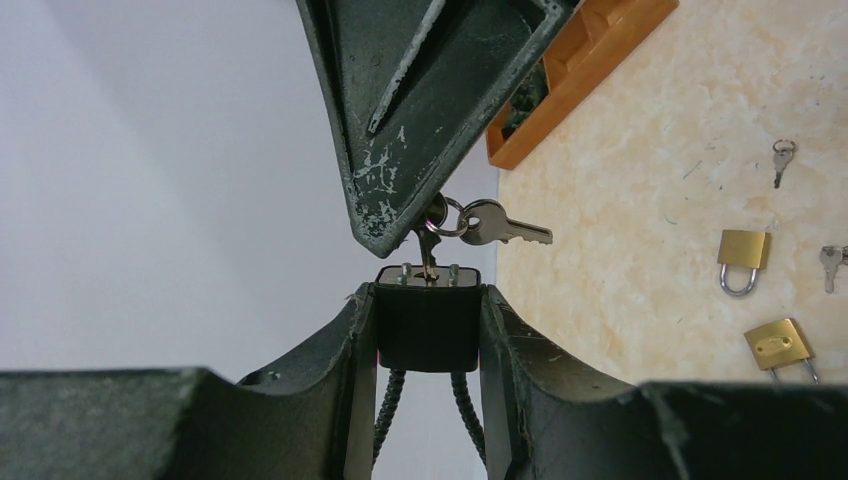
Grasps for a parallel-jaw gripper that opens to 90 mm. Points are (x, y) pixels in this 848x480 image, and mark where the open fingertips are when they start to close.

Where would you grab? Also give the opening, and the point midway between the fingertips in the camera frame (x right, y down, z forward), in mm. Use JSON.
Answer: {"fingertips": [[745, 356], [824, 334]], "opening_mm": 59, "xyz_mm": [275, 83, 334]}

